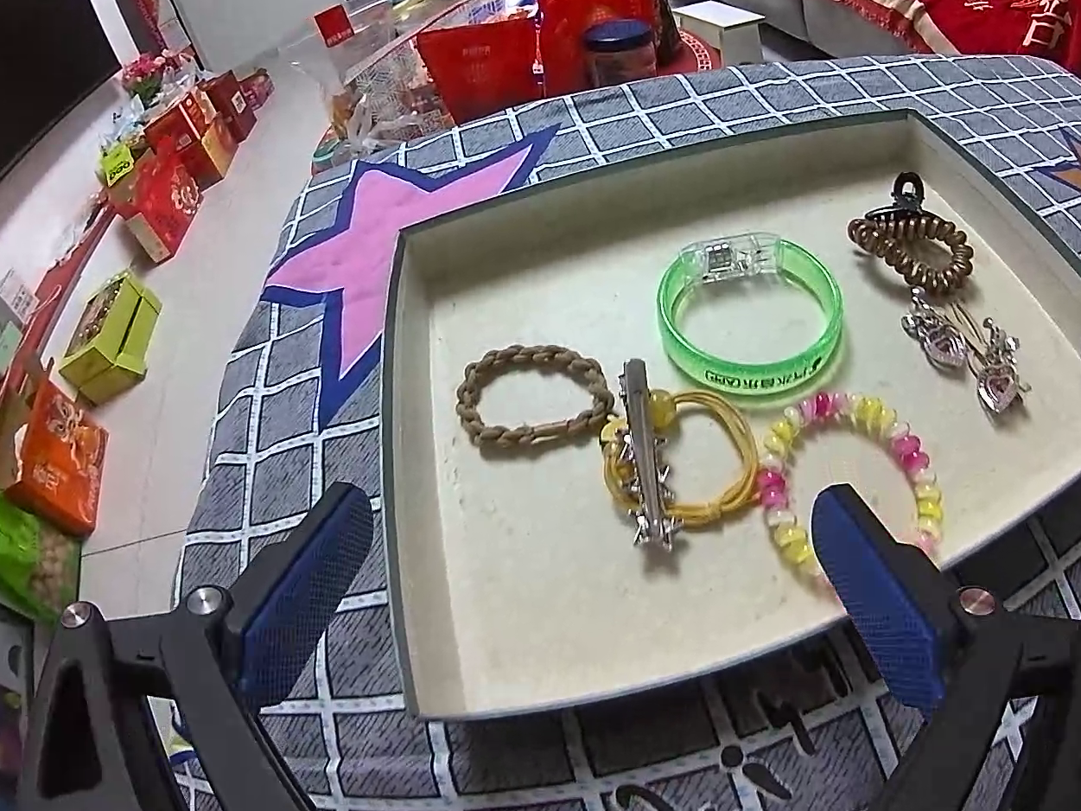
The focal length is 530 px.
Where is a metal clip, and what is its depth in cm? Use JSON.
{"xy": [655, 526], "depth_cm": 15.6}
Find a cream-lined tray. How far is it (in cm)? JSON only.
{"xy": [525, 596], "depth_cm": 15.9}
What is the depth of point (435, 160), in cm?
35.1
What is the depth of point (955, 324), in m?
0.189
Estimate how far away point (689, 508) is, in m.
0.162
